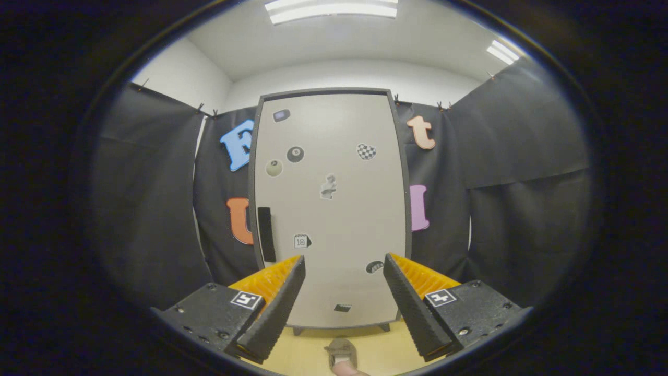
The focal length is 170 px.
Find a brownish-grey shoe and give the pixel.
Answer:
(342, 350)

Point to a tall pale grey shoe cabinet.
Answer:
(334, 209)

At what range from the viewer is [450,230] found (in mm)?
917

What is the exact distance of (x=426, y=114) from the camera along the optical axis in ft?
3.36

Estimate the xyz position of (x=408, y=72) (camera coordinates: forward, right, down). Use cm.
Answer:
(128.5, 77.8, -151.1)

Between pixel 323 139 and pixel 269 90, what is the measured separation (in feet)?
5.17

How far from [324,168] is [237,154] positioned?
0.94 m

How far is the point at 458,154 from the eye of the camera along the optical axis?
929 mm

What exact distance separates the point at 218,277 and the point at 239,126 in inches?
53.16

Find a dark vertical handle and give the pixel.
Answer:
(266, 234)

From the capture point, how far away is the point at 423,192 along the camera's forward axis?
97.2 cm

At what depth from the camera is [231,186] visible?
0.98 m

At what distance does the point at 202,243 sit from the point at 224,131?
1.00m

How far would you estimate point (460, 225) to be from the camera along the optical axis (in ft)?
2.95

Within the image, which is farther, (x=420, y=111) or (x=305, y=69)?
(x=305, y=69)

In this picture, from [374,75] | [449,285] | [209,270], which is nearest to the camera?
[449,285]

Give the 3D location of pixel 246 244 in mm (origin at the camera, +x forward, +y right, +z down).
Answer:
(922, -605, 404)

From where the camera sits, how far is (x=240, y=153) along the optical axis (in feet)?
3.33

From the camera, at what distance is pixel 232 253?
0.90 metres

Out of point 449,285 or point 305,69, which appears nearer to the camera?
point 449,285

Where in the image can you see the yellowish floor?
[302,352]
